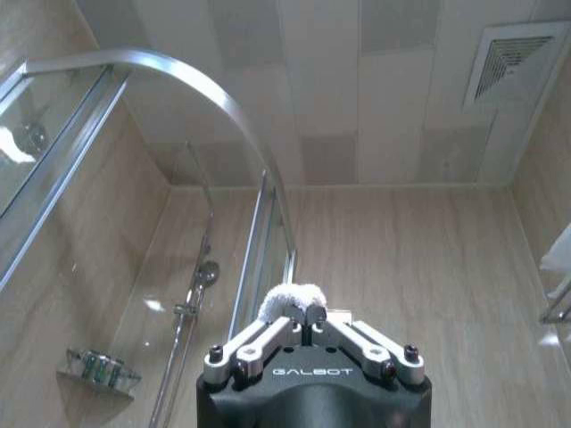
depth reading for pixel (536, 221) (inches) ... 50
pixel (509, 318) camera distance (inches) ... 46
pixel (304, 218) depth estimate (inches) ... 63
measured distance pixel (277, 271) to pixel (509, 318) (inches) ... 39
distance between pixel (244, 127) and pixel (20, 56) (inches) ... 33
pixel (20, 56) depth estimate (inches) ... 41
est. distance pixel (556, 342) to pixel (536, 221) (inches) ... 15
